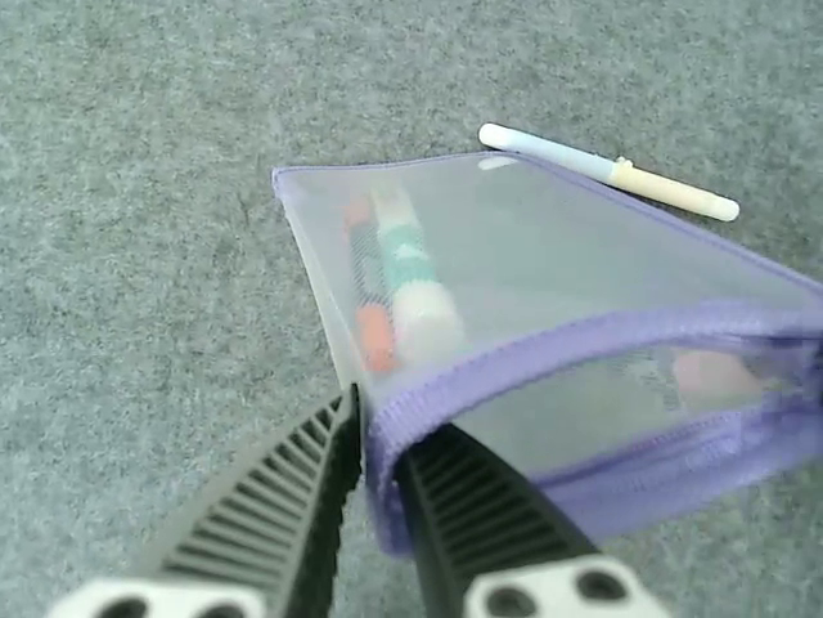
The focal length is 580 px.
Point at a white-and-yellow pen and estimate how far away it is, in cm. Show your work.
Position in the image: (611, 171)
Edges: (480, 128), (738, 211)
Size in the image = √((738 - 480)² + (211 - 128)²) = 271 px
Physical size ≈ 14.2 cm
Depth = focal length · physical size / size in the image = 580 · 14.2 / 271 = 30.4 cm
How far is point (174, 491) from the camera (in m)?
0.266
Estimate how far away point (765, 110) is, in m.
0.328
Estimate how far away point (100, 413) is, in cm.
26.7
